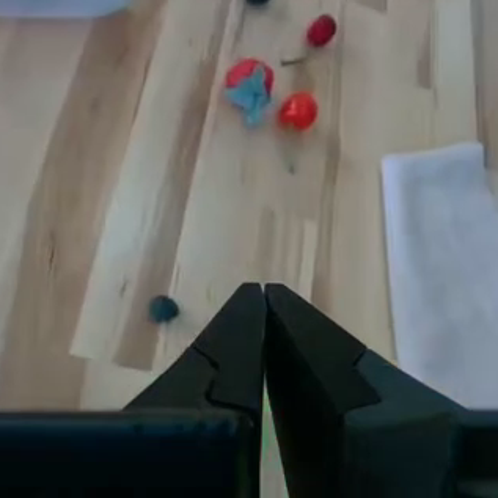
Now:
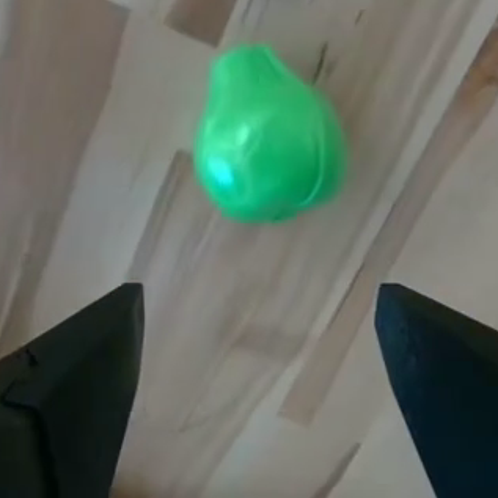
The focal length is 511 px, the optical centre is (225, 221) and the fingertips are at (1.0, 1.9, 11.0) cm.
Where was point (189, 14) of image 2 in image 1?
[128, 354]
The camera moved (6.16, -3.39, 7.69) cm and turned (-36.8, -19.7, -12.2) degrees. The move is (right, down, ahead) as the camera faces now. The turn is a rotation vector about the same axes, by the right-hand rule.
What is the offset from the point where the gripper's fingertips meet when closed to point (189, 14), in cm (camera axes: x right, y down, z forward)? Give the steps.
Same point in image 1: (128, 354)
Lens distortion: small
With the camera's turn undone = (128, 354) rotated by (36.8, 19.7, 12.2) degrees = (321, 7)
Parallax in x = 321 − 189 = 132 px
Pixels from centre = 321 − 225 = 96 px
Depth = (focal length × move right − pixels from centre × move ahead) ÷ parallax = (511 × 6.16 − 96 × 7.69) ÷ 132 = (3147.76 − 738.24) ÷ 132 = 2409.52 ÷ 132 = 18.3 cm
Right of the camera = (x − centre x) × depth ÷ focal length = (189 − 225) × 18.3 ÷ 511 = -1.3 cm
Down from the camera = (y − centre y) × depth ÷ focal length = (14 − 221) × 18.3 ÷ 511 = -7.4 cm
Offset = (right, down, depth) − fingertips = (-1.3, -7.4, 18.3) − (1.0, 1.9, 11.0) = (-2.3, -9.3, 7.3) cm
Between the fingers? no
